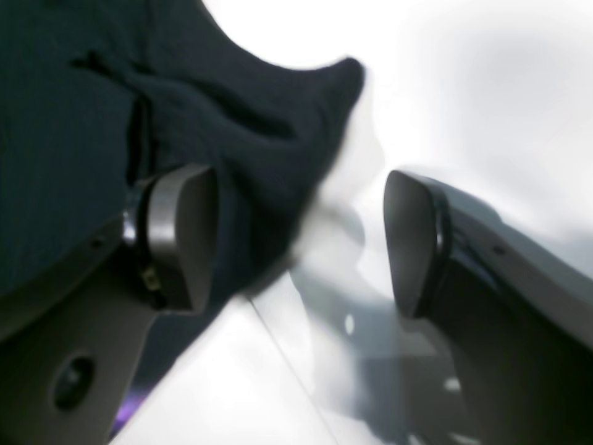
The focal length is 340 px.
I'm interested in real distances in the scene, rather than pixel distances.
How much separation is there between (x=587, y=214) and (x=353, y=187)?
0.220 feet

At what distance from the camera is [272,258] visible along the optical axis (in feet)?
0.492

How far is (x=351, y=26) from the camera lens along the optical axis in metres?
0.121

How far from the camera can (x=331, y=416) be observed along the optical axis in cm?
13.6

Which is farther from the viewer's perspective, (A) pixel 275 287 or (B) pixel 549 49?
(A) pixel 275 287

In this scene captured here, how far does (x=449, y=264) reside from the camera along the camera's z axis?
7.6 cm

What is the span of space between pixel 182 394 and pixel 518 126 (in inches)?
8.10

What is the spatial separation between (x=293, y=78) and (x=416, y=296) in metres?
0.096

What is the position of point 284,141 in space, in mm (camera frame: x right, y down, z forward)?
(-5, -33, 137)

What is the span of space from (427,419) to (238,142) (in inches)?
4.93

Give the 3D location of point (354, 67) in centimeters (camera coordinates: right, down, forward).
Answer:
(2.1, -5.5, 12.1)

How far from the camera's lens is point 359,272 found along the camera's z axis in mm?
126

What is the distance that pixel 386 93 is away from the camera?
0.378ft

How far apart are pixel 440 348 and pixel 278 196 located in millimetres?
82

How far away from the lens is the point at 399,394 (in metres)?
0.120

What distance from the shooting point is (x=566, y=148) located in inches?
3.47

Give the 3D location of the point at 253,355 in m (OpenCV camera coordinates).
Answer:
(-0.020, 0.063, 0.160)

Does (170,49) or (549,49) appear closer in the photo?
(549,49)

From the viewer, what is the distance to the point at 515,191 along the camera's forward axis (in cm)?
9.5

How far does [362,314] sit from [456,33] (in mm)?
98

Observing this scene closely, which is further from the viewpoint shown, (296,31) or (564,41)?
(296,31)
